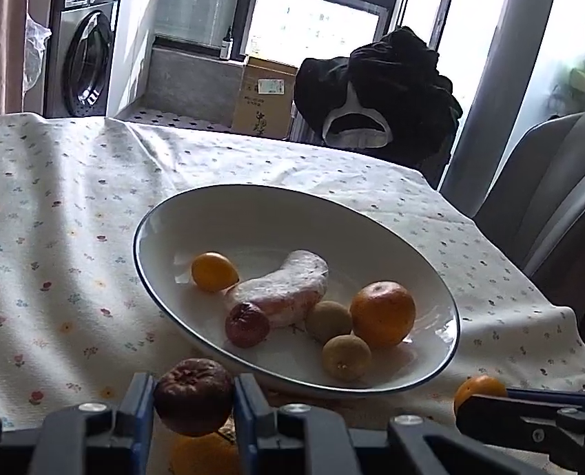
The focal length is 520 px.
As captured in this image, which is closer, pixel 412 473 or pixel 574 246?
pixel 412 473

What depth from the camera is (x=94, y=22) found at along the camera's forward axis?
171.5 centimetres

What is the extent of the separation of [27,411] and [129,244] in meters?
0.160

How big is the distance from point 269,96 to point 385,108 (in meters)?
1.335

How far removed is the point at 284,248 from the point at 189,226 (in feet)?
0.246

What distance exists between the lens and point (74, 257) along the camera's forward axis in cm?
30.6

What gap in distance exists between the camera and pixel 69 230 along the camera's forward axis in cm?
32.9

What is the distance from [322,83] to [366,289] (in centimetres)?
106.8

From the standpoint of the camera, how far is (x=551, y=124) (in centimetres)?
121.1

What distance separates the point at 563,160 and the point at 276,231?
106.5cm

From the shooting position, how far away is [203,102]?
281.9cm

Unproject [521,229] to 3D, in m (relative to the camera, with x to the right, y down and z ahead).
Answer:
(0.605, -0.026, 1.247)

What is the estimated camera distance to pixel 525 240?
1217mm

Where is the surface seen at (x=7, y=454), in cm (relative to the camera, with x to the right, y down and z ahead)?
(-5.1, 4.0, 7.7)

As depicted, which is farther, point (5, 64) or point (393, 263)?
point (5, 64)

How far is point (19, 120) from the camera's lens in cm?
48.3

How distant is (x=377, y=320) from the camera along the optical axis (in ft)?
0.989

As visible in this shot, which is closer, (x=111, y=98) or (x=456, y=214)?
(x=456, y=214)

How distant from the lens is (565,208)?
3.386ft

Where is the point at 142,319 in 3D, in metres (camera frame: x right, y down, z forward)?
(-0.087, 0.048, 0.286)

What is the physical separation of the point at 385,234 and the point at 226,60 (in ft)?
8.430

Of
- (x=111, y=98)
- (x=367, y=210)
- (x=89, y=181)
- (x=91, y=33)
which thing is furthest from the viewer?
(x=111, y=98)

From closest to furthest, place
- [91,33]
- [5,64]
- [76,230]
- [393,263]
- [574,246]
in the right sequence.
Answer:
1. [76,230]
2. [393,263]
3. [574,246]
4. [5,64]
5. [91,33]
